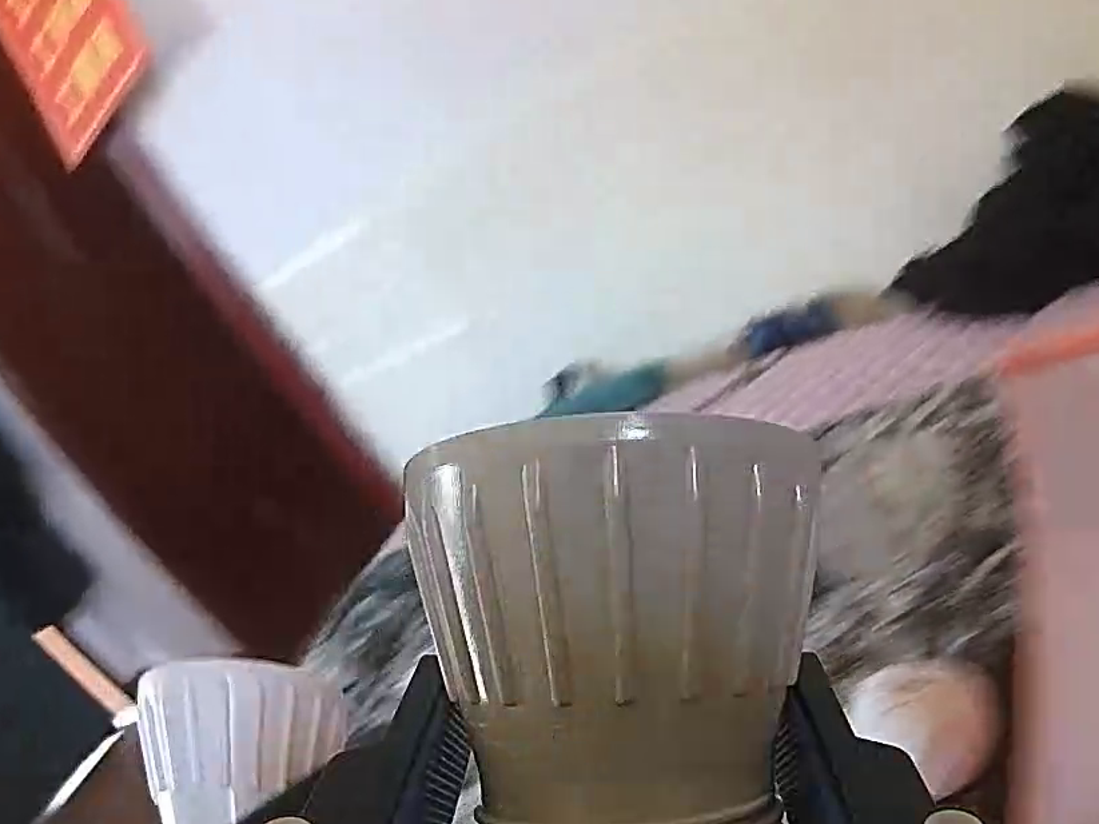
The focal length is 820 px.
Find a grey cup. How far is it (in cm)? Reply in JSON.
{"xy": [616, 623], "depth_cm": 9.5}
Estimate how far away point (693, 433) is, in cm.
9.7
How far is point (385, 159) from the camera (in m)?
0.860
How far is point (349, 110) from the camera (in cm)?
83.0
